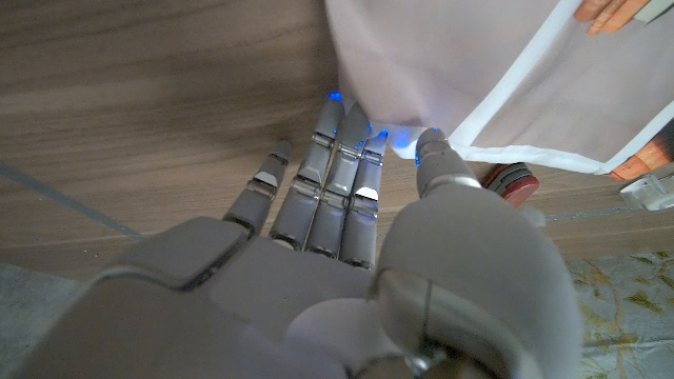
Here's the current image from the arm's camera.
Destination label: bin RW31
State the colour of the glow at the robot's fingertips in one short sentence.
The glow at the fingertips is blue.

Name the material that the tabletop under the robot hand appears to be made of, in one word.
Wood

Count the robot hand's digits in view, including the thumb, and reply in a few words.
Five digits

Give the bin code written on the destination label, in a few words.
Bin RW31

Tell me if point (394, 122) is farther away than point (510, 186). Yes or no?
no

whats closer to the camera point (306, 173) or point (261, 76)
Closer: point (306, 173)

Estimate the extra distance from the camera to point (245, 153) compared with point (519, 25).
About 7 centimetres.

